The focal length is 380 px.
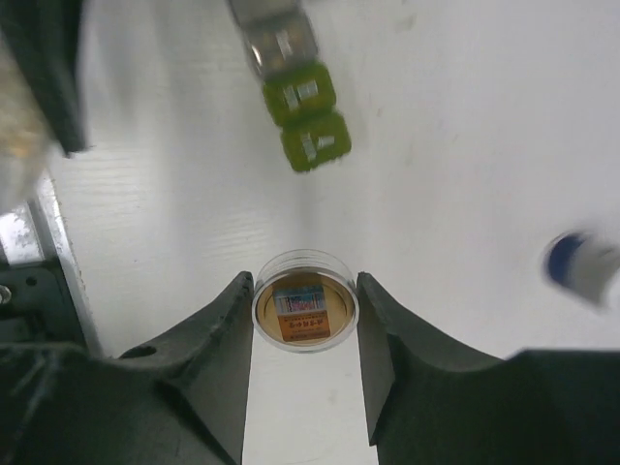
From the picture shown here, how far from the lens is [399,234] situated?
0.944 ft

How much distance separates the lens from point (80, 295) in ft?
0.845

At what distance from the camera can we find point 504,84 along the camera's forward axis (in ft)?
0.880

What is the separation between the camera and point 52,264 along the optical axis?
247mm

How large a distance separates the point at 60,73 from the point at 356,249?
0.211m

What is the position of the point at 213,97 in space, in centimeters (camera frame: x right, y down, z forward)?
(-6.1, -8.6, 23.3)

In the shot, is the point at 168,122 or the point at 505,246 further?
the point at 505,246

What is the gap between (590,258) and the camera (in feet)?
0.937

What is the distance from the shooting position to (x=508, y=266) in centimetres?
31.7

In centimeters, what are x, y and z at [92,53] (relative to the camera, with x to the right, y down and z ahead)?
(-12.6, -10.4, 21.4)

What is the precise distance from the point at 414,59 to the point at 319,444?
32.2cm

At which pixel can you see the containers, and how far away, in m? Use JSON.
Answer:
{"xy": [305, 116], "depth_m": 0.223}

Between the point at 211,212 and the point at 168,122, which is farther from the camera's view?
the point at 211,212

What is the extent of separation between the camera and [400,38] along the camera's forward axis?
24.5cm

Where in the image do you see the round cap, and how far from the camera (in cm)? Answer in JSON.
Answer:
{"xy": [303, 312], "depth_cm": 13.9}

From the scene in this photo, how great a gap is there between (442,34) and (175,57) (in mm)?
172

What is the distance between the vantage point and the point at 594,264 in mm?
281

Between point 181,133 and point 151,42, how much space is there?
0.053 m

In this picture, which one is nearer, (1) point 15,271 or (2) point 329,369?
(1) point 15,271
